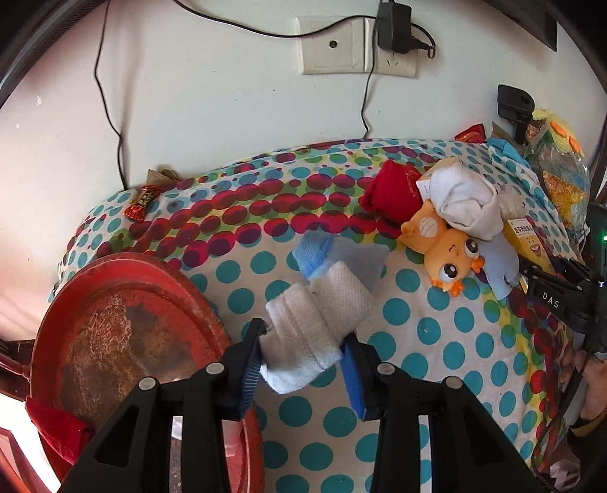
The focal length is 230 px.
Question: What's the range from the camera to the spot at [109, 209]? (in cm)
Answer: 25 cm

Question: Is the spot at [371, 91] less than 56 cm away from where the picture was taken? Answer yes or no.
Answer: Yes

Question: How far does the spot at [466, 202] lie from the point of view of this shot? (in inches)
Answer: 6 in

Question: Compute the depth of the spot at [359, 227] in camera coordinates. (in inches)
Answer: 9 in

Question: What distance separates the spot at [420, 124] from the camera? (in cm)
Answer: 31 cm

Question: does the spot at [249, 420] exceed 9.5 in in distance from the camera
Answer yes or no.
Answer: No

